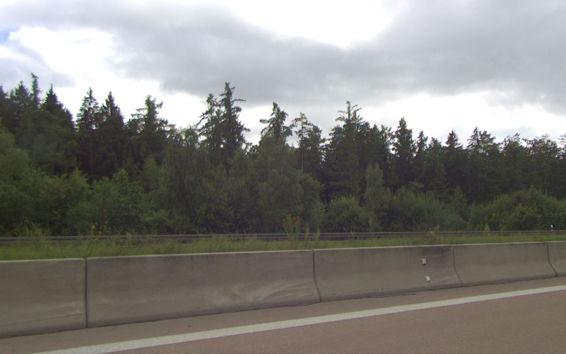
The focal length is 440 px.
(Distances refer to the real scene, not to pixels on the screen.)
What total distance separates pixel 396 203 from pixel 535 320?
5088 cm

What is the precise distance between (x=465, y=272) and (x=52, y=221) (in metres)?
36.3

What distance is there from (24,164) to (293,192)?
23.9 meters

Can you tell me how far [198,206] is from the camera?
130 ft

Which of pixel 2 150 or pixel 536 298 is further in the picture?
pixel 2 150

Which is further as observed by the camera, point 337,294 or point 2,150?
point 2,150

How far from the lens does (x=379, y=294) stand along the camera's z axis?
7546 mm

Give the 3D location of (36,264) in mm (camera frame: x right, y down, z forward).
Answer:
(-2954, 998, 5145)

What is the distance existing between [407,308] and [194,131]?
40.4 meters

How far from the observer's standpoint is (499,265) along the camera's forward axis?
974cm

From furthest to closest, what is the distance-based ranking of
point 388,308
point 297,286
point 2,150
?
point 2,150 > point 297,286 > point 388,308

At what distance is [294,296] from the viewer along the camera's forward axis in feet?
22.1

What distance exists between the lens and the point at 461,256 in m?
9.16

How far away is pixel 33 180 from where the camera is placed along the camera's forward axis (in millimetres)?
38218

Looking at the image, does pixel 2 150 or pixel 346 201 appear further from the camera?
pixel 346 201

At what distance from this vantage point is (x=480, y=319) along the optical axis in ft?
19.5

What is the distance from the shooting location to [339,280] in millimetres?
7368

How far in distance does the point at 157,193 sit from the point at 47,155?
3955 centimetres

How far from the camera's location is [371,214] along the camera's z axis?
50.9 metres

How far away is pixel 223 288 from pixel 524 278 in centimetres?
703

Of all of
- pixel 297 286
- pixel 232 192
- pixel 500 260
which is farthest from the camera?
pixel 232 192

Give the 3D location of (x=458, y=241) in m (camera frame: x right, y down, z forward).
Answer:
(3.74, 1.32, 9.28)

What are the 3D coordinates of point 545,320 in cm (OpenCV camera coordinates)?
(364, 190, 597)
